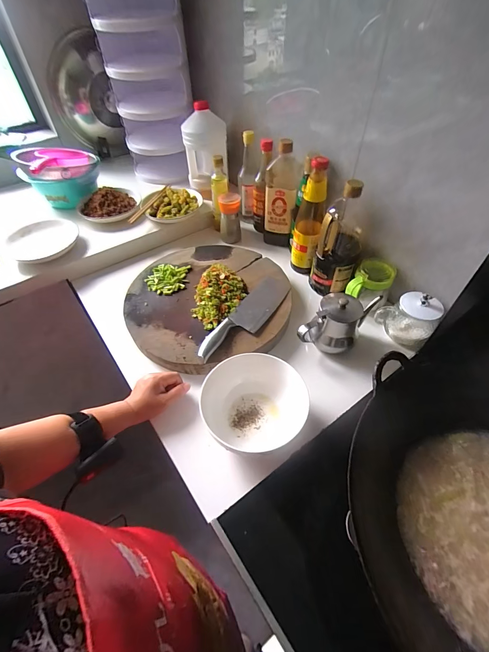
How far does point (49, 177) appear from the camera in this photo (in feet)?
2.851

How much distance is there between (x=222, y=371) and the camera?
558 millimetres

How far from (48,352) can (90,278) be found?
262 mm

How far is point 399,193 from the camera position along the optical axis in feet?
2.110

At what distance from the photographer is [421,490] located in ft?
1.319

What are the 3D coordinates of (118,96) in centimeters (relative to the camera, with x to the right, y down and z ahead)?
(-41.5, -75.7, 102.4)

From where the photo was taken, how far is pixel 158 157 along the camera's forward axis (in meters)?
1.035

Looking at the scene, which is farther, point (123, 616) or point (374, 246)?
point (374, 246)

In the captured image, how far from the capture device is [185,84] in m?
0.930

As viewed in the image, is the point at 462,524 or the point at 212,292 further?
the point at 212,292

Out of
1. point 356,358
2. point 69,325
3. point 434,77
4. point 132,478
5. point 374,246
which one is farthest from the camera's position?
point 132,478

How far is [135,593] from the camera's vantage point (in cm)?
27.8

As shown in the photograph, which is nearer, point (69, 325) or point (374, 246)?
point (374, 246)

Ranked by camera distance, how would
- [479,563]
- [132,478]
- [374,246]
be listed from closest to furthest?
[479,563], [374,246], [132,478]

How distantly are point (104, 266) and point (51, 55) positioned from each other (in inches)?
29.58

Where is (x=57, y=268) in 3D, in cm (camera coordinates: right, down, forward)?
(-47.2, -14.6, 78.2)

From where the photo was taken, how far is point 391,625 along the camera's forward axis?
269mm

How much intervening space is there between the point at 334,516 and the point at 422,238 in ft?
1.999

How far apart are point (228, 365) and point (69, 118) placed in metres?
1.122

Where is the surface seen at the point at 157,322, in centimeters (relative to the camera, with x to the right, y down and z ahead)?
(-18.6, -0.7, 66.3)

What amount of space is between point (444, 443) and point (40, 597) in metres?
0.484

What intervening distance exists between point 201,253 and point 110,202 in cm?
31.9

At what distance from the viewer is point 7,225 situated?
1.031 meters
